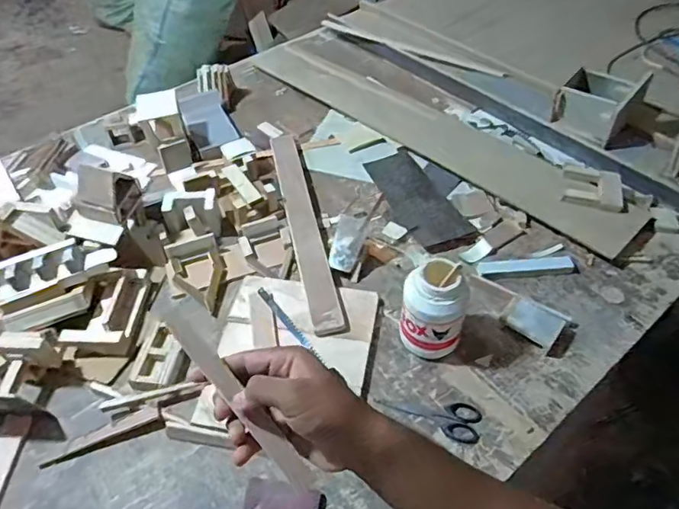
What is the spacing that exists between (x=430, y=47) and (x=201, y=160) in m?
0.696

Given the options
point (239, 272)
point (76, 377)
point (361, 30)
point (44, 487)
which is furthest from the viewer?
point (361, 30)

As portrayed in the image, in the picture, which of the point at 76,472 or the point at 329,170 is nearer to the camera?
the point at 76,472

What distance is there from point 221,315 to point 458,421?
1.384ft

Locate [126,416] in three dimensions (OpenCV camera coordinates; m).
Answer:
(-0.317, 0.241, 0.788)

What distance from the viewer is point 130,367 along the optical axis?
2.774ft

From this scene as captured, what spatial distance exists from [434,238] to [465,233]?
0.199 ft

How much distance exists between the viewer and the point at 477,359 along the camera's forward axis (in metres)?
0.847

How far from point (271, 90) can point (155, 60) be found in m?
1.539

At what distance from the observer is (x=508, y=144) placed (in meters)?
1.204

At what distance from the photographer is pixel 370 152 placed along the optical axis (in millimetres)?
1183

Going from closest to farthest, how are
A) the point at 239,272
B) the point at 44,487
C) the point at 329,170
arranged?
the point at 44,487, the point at 239,272, the point at 329,170

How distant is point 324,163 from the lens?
3.905ft

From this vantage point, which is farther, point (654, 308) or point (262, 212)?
point (262, 212)

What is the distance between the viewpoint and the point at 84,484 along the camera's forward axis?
738mm

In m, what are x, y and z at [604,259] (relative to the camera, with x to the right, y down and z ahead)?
(0.480, 0.009, 0.960)

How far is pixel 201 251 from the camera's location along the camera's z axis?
984mm

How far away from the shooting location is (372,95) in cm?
137.8

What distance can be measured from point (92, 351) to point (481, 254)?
0.697 m

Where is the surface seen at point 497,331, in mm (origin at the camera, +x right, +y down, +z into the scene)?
(260, 127, 877)

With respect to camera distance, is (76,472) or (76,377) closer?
(76,472)

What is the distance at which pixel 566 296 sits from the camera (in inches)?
36.11

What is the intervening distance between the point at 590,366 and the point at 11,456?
2.851ft
